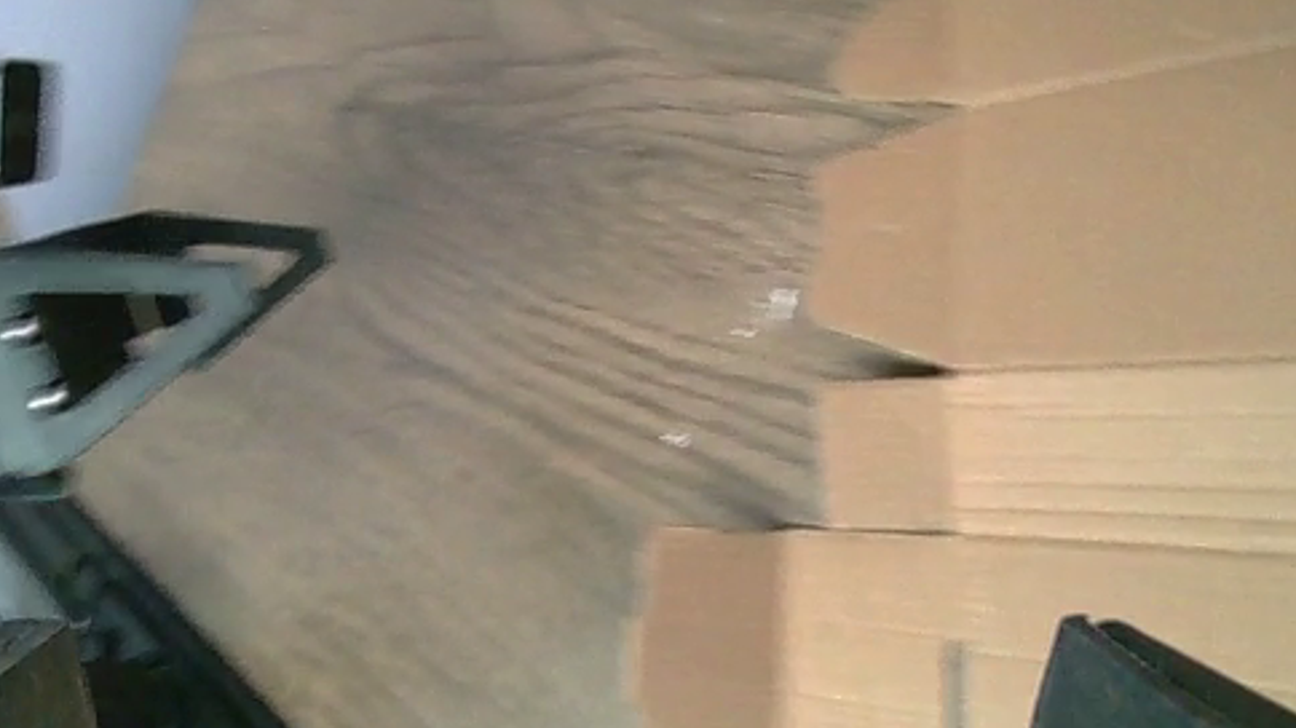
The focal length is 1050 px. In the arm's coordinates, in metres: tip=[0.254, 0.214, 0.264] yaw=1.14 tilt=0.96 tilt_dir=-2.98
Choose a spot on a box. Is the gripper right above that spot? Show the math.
Box: at (1281, 459)
Where the gripper would land: (1143, 657)
Gap right in the picture ≈ 0.040 m
Gap up in the picture ≈ 0.049 m
Picture right, in the arm's axes = (cos(yaw), sin(yaw)) = (cos(1.14), sin(1.14)) = (0.418, 0.909)
Picture up, in the arm's axes = (-sin(yaw), cos(yaw)) = (-0.909, 0.418)
Move = gap right × picture right + gap up × picture up = 0.040 × (0.418, 0.909) + 0.049 × (-0.909, 0.418) = (-0.028, 0.057) m
Target = tip + move = (0.254, 0.214) + (-0.028, 0.057) = (0.226, 0.271) m
Distance to move = √((-0.028)² + 0.057²) = 0.064 m
Lined up (within 0.02 m)? 0.064 ≥ 0.02, so no
